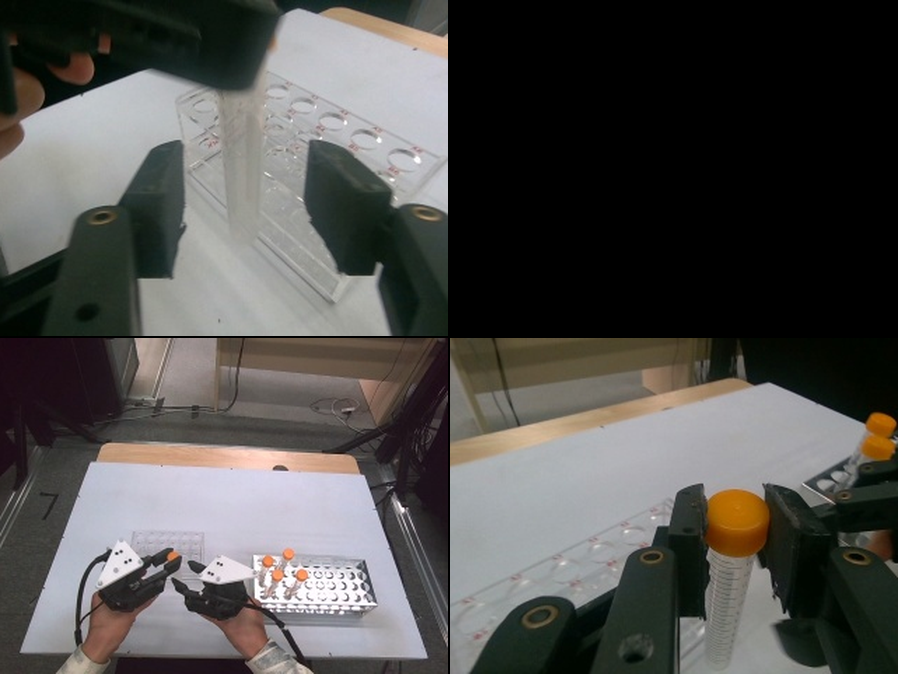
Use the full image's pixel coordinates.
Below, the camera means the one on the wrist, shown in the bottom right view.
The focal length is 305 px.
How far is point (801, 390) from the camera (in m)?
1.301
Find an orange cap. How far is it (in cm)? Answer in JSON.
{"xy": [737, 521], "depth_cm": 9.3}
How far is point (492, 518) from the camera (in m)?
0.302
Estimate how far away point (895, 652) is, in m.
0.044
